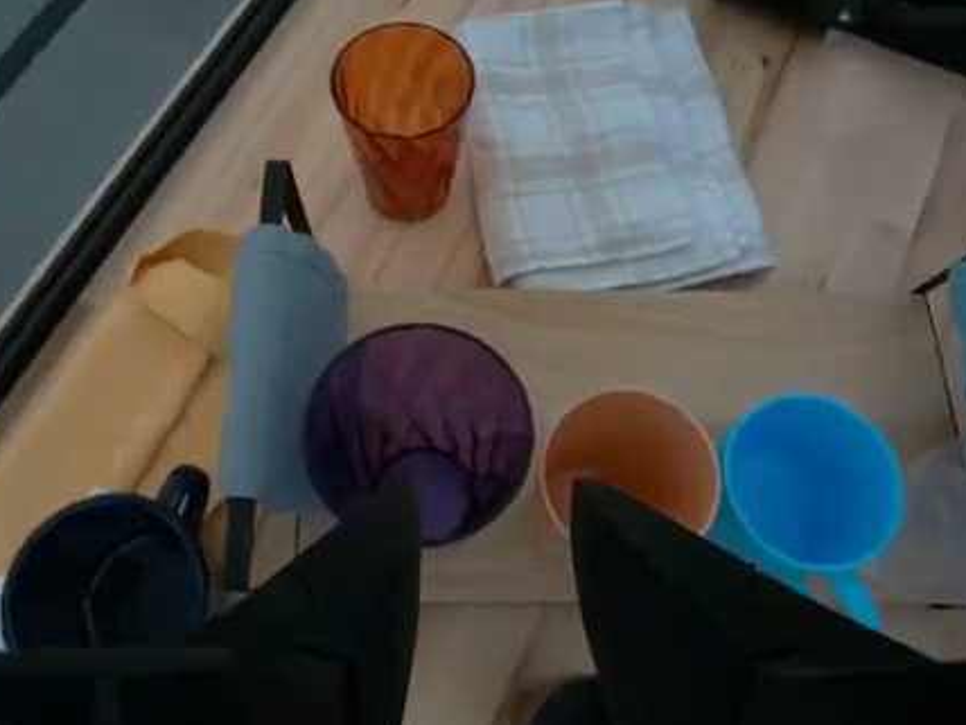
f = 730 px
Q: A puck slides from the yellow cloth seen at column 100, row 466 horizontally toward the left border of the image. Will it go over the image's central vertical line?
A. yes
B. no
A: B
Q: Moving the dark navy mug seen at column 104, row 577 which way, right or left, would make it more off-centre in the picture?
A. right
B. left
A: B
